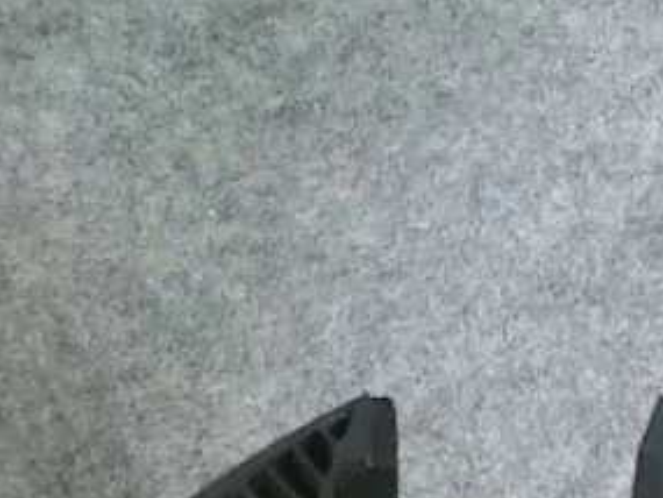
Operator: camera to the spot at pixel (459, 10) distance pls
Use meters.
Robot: 0.279
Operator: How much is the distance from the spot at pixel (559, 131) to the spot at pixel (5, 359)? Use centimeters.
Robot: 15.4
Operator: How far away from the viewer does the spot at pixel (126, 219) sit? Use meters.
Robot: 0.269
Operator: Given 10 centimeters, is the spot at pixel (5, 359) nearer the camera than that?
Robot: no
